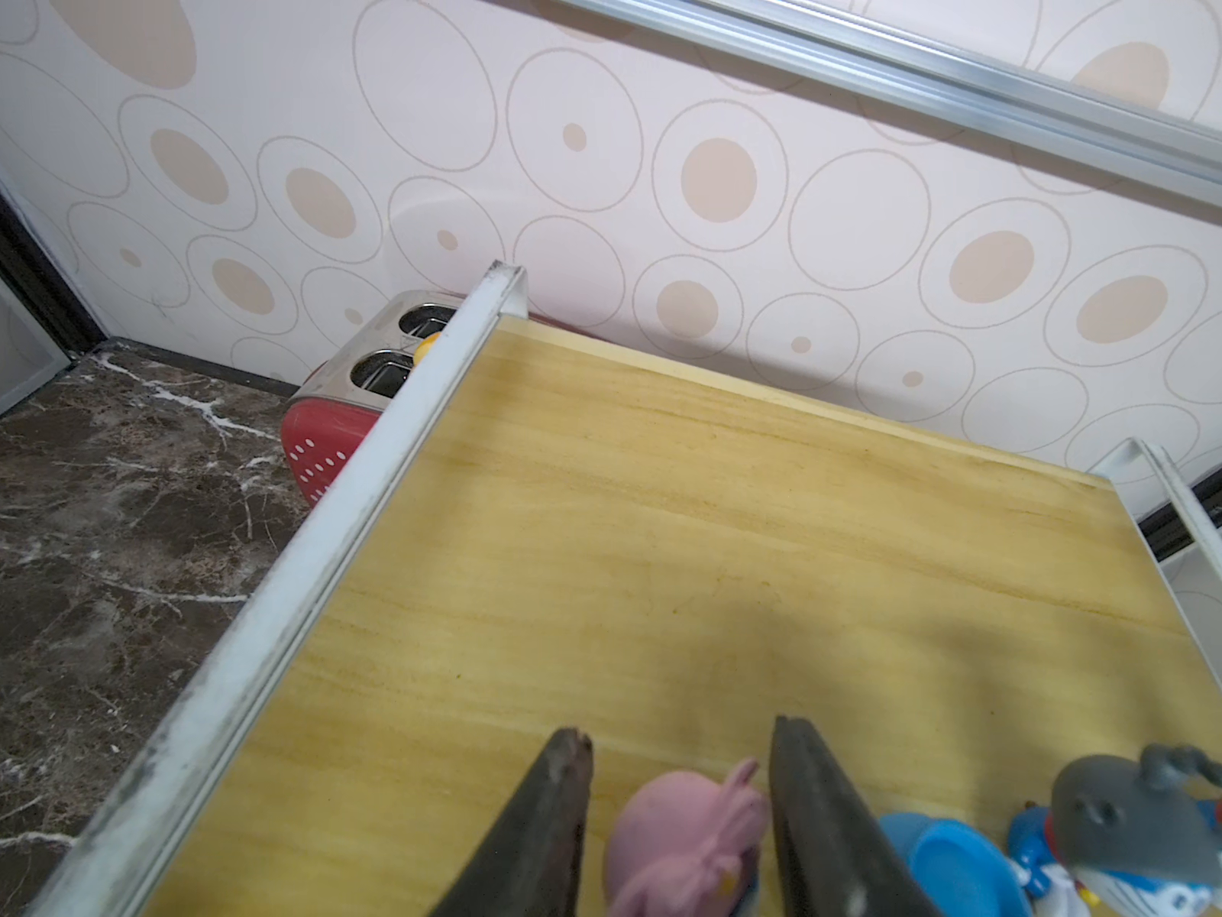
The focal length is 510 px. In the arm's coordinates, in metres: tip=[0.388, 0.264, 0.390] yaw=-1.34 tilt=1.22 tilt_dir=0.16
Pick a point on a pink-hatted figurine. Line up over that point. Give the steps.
Pink-hatted figurine: at (685, 833)
Spot straight below the gripper: (683, 750)
Gap right in the image ≈ -0.001 m
Gap up in the image ≈ -0.012 m
Image right, in the arm's axes = (cos(yaw), sin(yaw)) = (cos(-1.34), sin(-1.34)) = (0.229, -0.973)
Image up, in the arm's axes = (-sin(yaw), cos(yaw)) = (0.973, 0.229)
Move = gap right × image right + gap up × image up = -0.001 × (0.229, -0.973) + (-0.012) × (0.973, 0.229) = (-0.012, -0.002) m
New position = tip + move = (0.388, 0.264) + (-0.012, -0.002) = (0.376, 0.262) m
Length of the move = √((-0.012)² + (-0.002)²) = 0.012 m
Already lined up (within 0.02 m)? 0.012 < 0.02, so yes
